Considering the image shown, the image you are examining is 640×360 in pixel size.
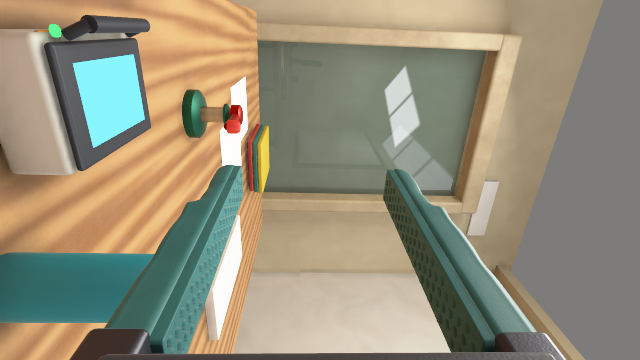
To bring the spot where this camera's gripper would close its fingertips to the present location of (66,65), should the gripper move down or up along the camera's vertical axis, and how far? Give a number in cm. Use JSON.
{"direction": "up", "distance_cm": 9.7}

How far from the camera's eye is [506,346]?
0.241ft

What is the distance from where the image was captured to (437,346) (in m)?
2.752

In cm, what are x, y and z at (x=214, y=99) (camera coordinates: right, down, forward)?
(-31.0, -23.6, 98.9)

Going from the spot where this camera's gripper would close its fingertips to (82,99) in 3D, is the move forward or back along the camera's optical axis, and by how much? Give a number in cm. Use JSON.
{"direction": "forward", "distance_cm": 13.2}

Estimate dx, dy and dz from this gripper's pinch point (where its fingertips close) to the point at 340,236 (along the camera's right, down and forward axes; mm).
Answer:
(207, 561, 3182)

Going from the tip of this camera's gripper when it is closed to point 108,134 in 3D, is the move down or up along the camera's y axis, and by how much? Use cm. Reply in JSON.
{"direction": "up", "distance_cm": 4.7}

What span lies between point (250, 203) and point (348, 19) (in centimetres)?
167.0

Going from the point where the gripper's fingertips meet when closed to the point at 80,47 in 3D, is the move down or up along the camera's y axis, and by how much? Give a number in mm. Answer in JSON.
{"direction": "up", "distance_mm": 118}

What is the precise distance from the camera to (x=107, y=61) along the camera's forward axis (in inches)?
13.23

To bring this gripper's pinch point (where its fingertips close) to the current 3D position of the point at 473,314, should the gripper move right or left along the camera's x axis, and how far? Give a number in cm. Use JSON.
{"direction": "right", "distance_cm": 4.1}

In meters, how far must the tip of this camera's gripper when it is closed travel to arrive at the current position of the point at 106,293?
0.224

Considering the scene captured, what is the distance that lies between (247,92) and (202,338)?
1.056 metres

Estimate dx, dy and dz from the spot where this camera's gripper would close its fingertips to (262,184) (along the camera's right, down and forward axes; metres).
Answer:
(-0.270, 0.020, 1.430)

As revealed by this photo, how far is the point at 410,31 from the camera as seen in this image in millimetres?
2430

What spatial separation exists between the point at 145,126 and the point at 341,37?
88.68 inches

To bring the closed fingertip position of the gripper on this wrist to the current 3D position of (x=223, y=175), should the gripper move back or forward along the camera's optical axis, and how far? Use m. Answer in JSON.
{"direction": "back", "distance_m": 0.019}

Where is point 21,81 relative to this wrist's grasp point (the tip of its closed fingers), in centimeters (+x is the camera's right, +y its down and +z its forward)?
(-23.5, -8.0, 10.0)

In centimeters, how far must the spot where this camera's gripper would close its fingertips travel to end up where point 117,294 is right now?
21.8

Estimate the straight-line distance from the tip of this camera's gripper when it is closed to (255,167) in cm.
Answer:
142.3
